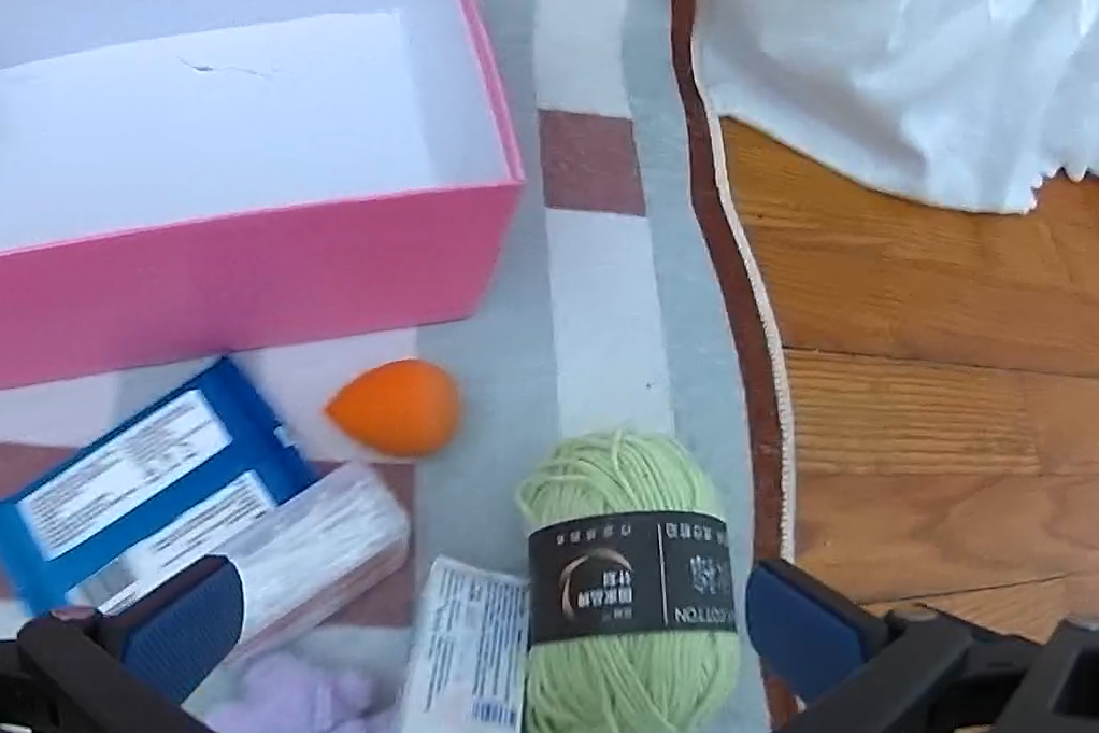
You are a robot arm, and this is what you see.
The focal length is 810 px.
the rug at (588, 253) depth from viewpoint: 0.40 meters
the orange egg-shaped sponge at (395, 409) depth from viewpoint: 0.31 meters
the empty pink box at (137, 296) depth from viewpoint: 0.27 meters
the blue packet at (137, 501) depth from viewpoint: 0.30 meters
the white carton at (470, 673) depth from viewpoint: 0.27 meters
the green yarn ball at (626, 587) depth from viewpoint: 0.26 meters
